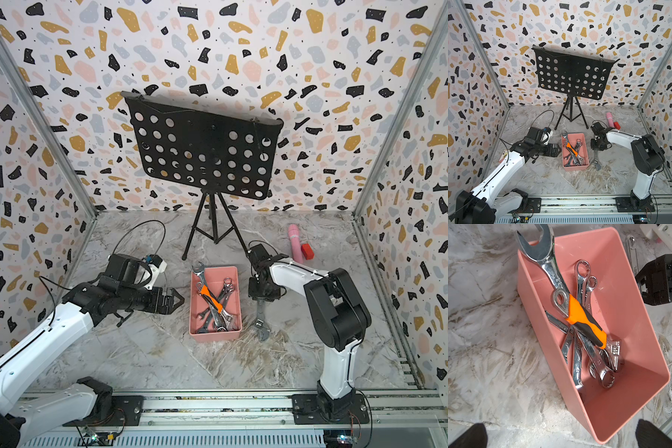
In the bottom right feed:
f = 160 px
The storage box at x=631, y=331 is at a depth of 26.4 cm.
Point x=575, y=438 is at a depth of 25.3 cm.
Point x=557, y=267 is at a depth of 17.9 cm.
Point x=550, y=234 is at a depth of 17.2 cm.
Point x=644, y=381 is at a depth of 24.6 cm.
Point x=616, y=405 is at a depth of 23.0 cm.
